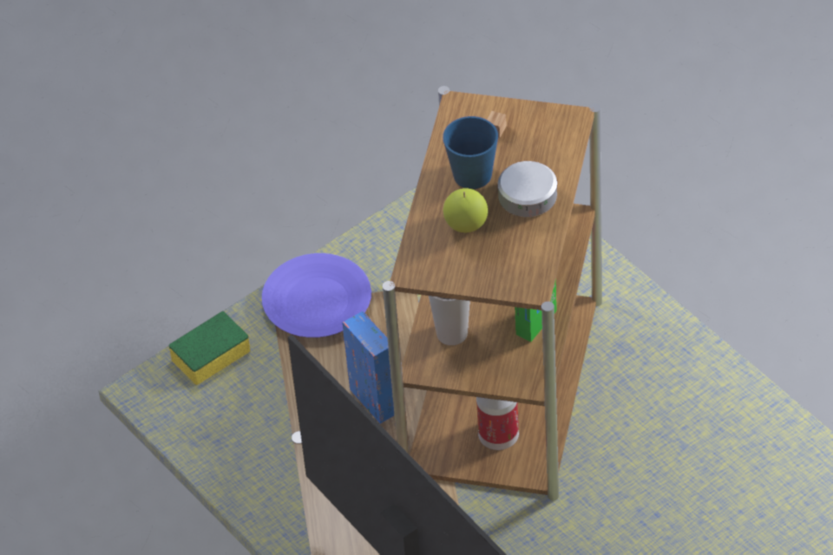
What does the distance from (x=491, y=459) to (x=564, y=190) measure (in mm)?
482

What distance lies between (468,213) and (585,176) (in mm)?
1591

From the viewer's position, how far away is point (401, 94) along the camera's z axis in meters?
6.086

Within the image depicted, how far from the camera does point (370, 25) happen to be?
20.393ft

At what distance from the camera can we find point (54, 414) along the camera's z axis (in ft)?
18.376

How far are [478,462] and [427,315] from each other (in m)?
0.257

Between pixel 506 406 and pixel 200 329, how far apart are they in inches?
21.32

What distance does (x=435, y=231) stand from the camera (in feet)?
14.424

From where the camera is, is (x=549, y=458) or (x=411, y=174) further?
(x=411, y=174)

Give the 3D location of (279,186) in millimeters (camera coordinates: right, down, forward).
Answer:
(-267, -177, 5940)

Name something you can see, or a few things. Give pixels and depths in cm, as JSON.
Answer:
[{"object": "plate", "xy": [315, 294], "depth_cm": 491.8}, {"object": "box", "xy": [369, 366], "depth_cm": 465.6}]

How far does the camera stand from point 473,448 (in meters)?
4.690

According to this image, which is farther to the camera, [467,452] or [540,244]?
[467,452]

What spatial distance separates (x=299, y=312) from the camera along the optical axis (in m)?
4.895

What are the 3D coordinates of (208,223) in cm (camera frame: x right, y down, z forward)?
(-40.2, -10.5, 588.8)

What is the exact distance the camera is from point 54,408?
18.411 ft

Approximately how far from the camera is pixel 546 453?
4555 mm
